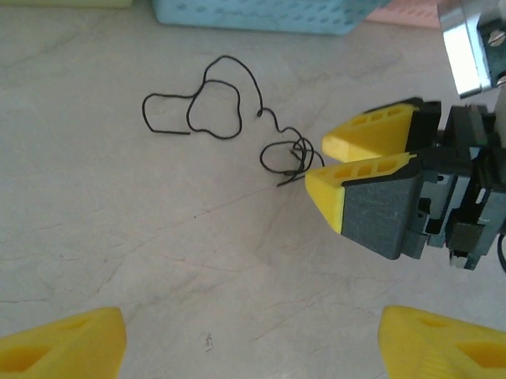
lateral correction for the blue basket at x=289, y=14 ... right
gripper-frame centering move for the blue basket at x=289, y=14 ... right 3.4 cm, up 9.1 cm
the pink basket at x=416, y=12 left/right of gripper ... right
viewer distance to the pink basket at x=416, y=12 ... 34.9 cm
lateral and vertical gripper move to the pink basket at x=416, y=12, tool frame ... right 18.0 cm, up 10.0 cm
